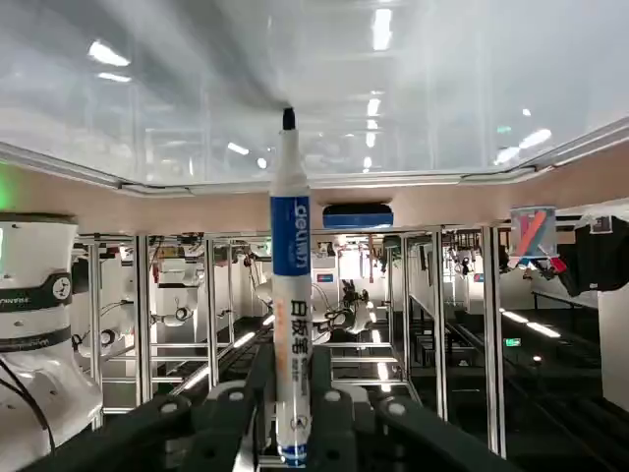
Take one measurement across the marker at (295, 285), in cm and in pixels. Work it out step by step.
True span ≈ 1.3 cm
Edge pixels: (272, 286), (311, 285)
Apparent span = sqrt((311 - 272)^2 + (286 - 285)^2) = 39 px
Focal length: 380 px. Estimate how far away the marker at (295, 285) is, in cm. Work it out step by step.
Distance = focal length * true span / apparent span = 380 * 1.3 / 39 = 12.7 cm
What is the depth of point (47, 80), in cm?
11.0
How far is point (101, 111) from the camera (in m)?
0.136
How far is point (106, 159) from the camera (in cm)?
20.7
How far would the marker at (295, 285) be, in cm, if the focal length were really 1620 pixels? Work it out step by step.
Distance = focal length * true span / apparent span = 1620 * 1.3 / 39 = 54.0 cm
